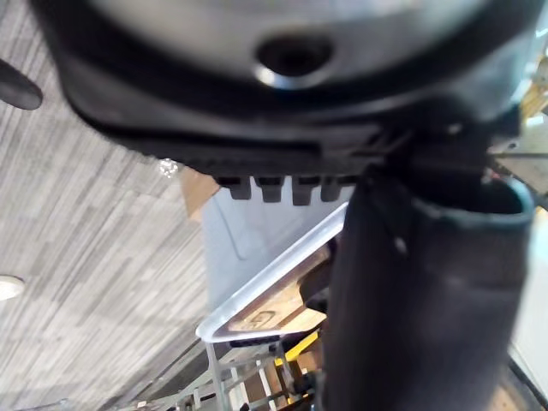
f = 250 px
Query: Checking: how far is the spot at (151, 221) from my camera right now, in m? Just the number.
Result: 1.075
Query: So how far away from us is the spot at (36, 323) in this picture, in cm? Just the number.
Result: 131.5
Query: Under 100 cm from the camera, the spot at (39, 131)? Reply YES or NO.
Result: YES
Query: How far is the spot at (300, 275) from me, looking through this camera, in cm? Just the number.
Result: 49.2
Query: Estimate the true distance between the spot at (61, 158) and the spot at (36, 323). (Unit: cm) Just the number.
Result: 112.9
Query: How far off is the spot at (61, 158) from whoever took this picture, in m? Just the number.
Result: 0.727
